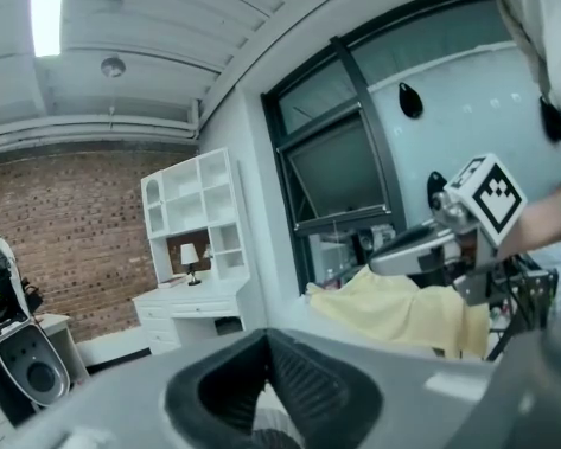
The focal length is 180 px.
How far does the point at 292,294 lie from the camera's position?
1.57m

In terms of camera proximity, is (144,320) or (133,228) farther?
(133,228)

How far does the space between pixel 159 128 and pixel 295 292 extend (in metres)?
2.28

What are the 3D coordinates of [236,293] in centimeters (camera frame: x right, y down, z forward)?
(-27.7, 44.0, 106.4)

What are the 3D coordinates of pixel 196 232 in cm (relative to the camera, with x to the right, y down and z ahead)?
(-88.7, 7.8, 176.0)

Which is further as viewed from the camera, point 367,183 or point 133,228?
point 133,228

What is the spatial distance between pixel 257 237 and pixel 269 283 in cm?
43.5

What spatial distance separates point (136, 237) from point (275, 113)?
2.02 m

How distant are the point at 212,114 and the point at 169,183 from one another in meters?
1.07

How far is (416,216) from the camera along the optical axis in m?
1.05

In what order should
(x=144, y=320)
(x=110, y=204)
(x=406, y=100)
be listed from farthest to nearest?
1. (x=110, y=204)
2. (x=144, y=320)
3. (x=406, y=100)

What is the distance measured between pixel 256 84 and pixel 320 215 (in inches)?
58.52

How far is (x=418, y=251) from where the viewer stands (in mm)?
178

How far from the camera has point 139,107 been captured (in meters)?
1.55

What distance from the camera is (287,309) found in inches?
58.74

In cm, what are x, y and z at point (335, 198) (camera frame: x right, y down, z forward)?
(50.9, -24.6, 165.3)

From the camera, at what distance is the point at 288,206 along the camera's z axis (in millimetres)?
1655

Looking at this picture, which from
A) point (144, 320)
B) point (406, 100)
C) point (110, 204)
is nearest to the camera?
point (406, 100)

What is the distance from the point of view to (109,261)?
1.33 metres

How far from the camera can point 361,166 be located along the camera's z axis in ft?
4.52

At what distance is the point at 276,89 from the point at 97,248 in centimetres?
245.7

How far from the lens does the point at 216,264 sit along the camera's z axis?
1.44m

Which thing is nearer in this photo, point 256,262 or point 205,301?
point 205,301
